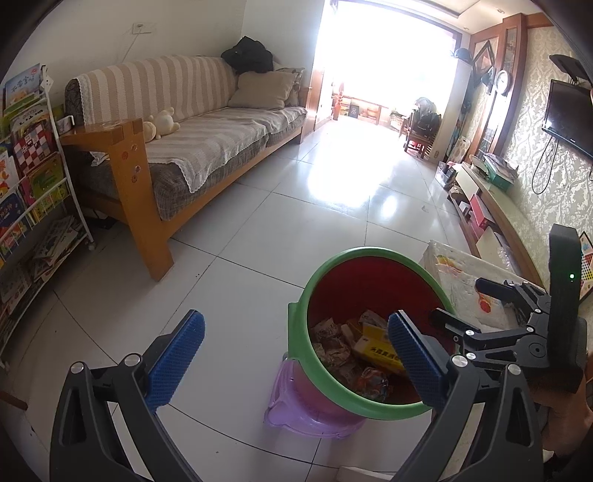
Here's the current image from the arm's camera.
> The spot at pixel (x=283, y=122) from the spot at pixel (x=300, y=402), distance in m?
1.56m
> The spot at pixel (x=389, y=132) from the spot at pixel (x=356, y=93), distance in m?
1.06m
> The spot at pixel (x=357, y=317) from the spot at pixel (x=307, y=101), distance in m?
2.05m
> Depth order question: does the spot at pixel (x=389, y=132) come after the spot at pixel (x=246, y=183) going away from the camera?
yes
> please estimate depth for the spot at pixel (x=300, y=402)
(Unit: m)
0.38m
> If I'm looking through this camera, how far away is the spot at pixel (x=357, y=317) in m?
0.41m
